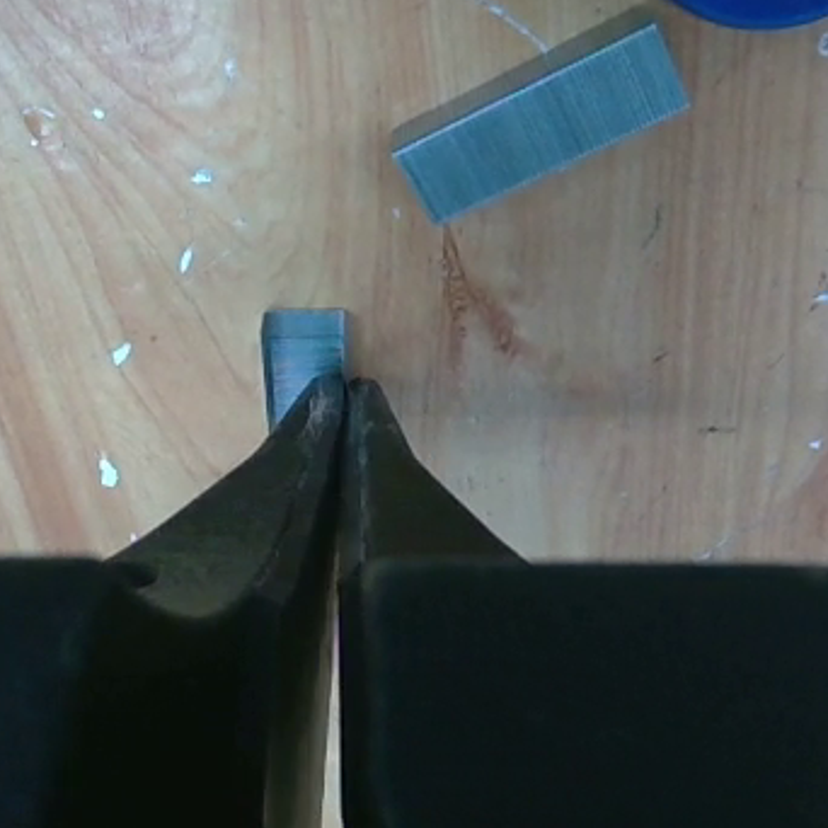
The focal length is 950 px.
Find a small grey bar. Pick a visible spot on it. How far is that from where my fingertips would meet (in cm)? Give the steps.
Where the fingertips would meet: pixel (344, 403), depth ≈ 14.9 cm
Small grey bar: pixel (604, 85), depth ≈ 11.7 cm
Ahead = object depth - fingertip depth = 11.7 - 14.9 = -3.2 cm
Right of the fingertips ≈ 3.4 cm
Down from the fingertips ≈ -4.4 cm
Straight-line distance = √(ahead² + right² + down²) = √((-3.2)² + 3.4² + (-4.4)²) = 6.4 cm
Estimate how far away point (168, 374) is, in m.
0.15
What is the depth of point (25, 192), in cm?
13.5
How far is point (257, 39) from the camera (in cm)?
12.3
